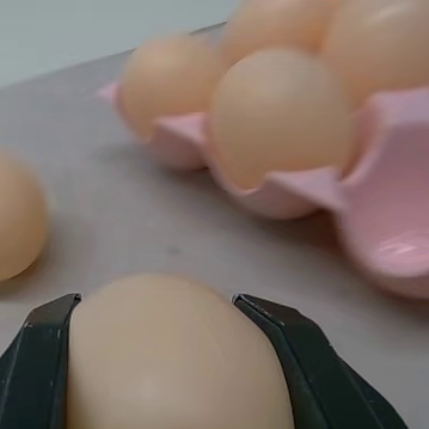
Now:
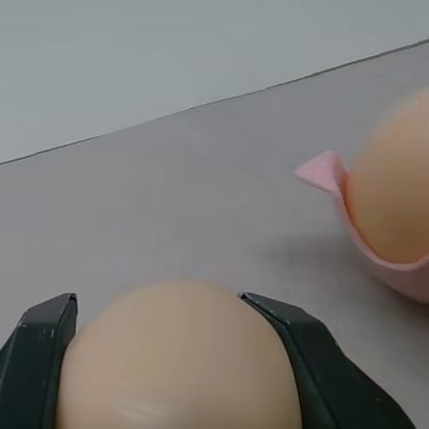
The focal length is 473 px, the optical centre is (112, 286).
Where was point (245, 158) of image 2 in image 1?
[85, 95]
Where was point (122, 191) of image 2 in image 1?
out of view
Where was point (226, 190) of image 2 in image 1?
[68, 115]
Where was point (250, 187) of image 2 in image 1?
[85, 112]
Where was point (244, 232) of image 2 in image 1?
[75, 139]
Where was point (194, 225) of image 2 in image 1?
[43, 137]
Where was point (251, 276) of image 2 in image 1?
[74, 162]
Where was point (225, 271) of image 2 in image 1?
[59, 161]
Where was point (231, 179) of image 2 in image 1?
[73, 109]
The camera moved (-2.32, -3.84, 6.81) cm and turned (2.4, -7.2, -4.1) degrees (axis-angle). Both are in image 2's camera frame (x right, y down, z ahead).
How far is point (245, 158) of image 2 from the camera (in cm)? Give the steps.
Match in image 1: (85, 95)
Lens distortion: small
With the camera's turn undone = (85, 95) rotated by (-2.4, 7.2, 4.1) degrees = (157, 118)
Parallax in x = 157 - 245 = -88 px
Pixels from centre = 157 - 112 = 45 px
Depth = (focal length × move right - pixels from centre × move ahead) / parallax = (473 × (-2.32) - 45 × 6.81) / (-88) = (-1097.36 - 306.45) / (-88) = -1403.81 / (-88) = 16.0 cm
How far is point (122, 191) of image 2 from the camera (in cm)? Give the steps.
Match in image 1: out of view, so can't triangulate
Depth by eye ≈ 15.6 cm
